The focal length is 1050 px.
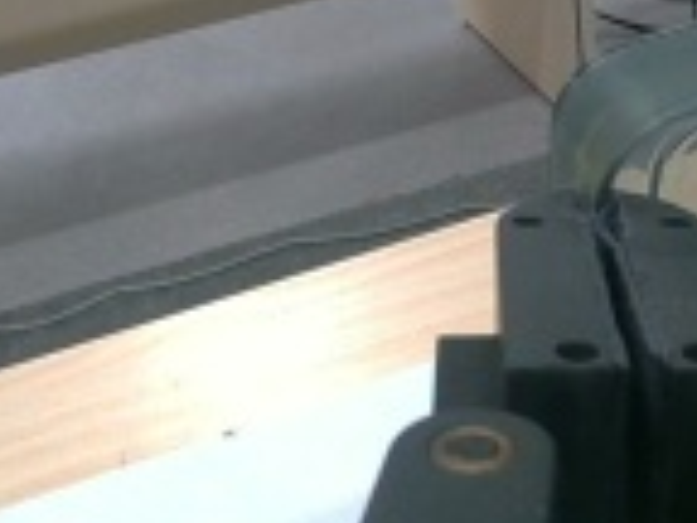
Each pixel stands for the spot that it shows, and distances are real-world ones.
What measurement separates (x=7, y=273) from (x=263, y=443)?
147.2cm

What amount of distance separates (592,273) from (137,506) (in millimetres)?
232

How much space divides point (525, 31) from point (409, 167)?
14.08 inches

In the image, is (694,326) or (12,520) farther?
(12,520)

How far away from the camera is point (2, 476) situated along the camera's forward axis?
0.352 meters

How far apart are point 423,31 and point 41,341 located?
107.7 centimetres

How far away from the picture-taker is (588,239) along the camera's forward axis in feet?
0.331

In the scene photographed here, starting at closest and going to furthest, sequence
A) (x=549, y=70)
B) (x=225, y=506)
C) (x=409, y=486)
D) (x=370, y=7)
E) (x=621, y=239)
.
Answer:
(x=409, y=486), (x=621, y=239), (x=225, y=506), (x=549, y=70), (x=370, y=7)

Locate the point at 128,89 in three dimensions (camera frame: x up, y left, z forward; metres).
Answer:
(0.356, 0.442, 2.228)

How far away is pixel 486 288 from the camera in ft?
1.252

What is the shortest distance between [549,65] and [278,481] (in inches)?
62.35

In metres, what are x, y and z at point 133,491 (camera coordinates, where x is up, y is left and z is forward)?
(-0.063, 0.058, 0.307)

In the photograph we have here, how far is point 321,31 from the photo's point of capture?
7.556 feet

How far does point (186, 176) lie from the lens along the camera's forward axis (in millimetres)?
1859

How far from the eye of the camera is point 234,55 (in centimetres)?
228.2

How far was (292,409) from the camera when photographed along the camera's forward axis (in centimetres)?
34.9

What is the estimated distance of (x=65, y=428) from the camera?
0.366 metres

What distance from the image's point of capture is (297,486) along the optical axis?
0.294 m

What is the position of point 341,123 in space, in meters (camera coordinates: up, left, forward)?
(0.254, 0.007, 1.933)

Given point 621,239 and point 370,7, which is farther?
point 370,7

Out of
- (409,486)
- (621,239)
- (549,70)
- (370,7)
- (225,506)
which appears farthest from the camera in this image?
(370,7)

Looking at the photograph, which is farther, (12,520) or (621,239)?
(12,520)
